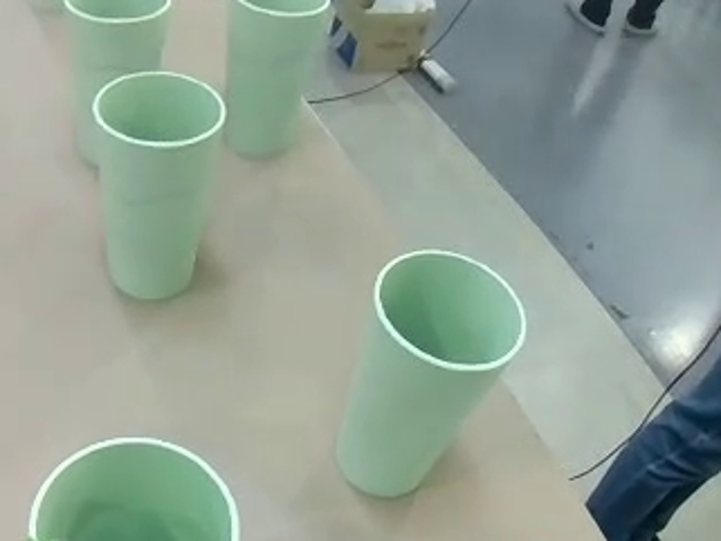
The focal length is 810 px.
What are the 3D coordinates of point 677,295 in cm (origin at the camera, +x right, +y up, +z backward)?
(95.1, -6.0, -228.7)

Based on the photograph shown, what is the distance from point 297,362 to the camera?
60.0 cm

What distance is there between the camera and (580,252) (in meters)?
2.31

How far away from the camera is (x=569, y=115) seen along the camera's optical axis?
2.85 meters

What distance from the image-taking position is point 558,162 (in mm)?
2605

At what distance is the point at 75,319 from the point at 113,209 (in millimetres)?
97

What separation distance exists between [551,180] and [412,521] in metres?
2.12

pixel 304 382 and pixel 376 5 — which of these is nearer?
pixel 304 382

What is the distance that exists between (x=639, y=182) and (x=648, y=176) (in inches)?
3.26

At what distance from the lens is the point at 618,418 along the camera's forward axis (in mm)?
1892

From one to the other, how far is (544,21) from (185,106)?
3.15 metres

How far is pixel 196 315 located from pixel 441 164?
1.90m

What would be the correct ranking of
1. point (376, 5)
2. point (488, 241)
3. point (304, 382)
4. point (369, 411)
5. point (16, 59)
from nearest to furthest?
point (369, 411)
point (304, 382)
point (16, 59)
point (488, 241)
point (376, 5)

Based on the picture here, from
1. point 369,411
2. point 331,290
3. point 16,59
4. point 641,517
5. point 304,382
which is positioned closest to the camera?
point 369,411

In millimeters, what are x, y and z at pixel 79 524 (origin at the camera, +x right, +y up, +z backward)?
(-133, -122, -355)

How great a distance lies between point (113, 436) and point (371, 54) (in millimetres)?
2269

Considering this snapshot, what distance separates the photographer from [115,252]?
0.58 metres

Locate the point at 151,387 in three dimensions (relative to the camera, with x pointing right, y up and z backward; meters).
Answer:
(-0.148, -0.083, -0.553)

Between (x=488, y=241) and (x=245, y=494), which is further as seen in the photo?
(x=488, y=241)

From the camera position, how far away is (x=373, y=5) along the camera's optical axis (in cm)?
256.3

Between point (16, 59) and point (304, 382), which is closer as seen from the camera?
point (304, 382)

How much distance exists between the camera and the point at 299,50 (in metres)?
0.68

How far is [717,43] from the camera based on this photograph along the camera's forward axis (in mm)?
3832
